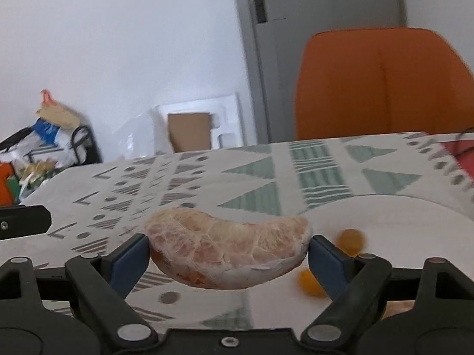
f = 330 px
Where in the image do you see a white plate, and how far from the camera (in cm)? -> <416, 223>, 25.1 centimeters
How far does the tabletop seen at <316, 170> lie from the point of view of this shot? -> around 41.1 centimeters
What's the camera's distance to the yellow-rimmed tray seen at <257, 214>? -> yellow-rimmed tray not visible
